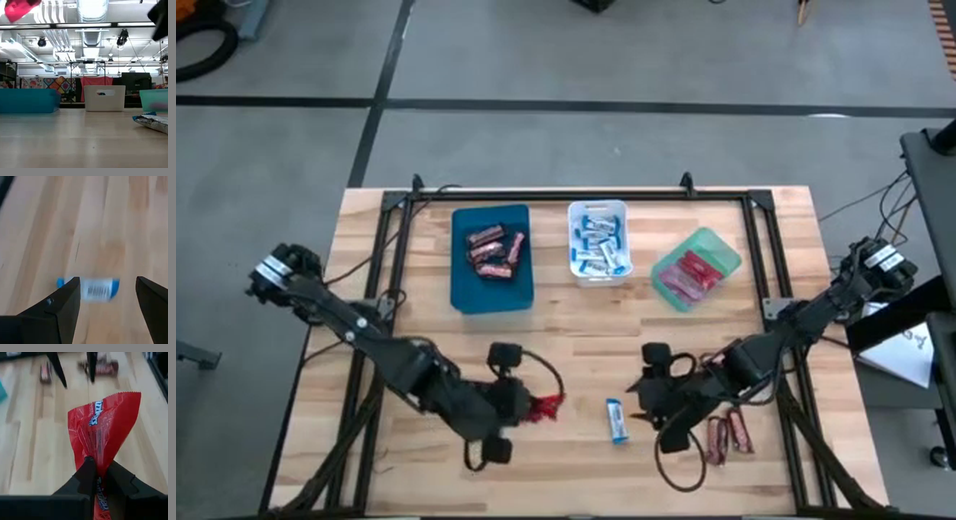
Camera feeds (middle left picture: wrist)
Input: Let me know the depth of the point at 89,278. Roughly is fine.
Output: Roughly 9 in.
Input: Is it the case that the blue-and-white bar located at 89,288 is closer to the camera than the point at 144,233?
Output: Yes.
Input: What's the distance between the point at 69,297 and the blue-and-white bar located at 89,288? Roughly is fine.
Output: Roughly 6 in.
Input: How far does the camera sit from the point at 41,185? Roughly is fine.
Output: Roughly 12 in.
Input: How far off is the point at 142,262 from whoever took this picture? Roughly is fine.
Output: Roughly 10 in.
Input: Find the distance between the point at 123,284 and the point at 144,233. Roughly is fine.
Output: Roughly 4 in.
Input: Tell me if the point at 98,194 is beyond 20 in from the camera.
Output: No.
